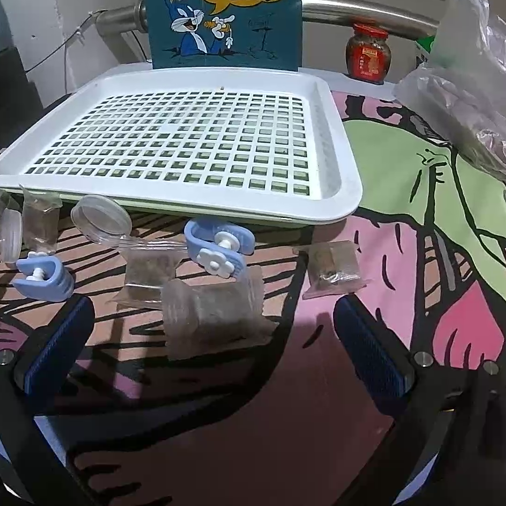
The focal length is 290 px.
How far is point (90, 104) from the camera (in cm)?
34.7
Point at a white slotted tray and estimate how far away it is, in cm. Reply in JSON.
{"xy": [229, 141], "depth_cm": 24.5}
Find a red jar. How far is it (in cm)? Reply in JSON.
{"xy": [369, 54], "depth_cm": 37.3}
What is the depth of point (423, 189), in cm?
19.5
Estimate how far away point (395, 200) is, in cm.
19.4
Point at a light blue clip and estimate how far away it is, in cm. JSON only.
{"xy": [216, 245], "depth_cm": 15.5}
